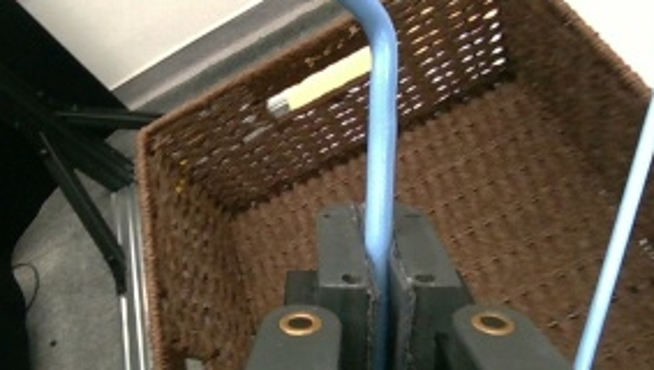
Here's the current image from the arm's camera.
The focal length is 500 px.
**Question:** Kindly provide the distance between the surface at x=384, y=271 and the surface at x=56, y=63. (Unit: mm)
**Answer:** Approximately 1278 millimeters.

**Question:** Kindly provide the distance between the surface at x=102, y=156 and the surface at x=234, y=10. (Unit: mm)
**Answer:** Approximately 547 millimeters.

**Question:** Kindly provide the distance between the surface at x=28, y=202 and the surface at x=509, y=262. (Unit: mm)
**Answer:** Approximately 1341 millimeters.

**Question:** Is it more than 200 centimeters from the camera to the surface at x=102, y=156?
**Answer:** No.

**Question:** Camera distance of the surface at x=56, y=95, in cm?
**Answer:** Approximately 121.4 centimeters.

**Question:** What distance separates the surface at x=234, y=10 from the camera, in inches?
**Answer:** Approximately 56.9 inches.

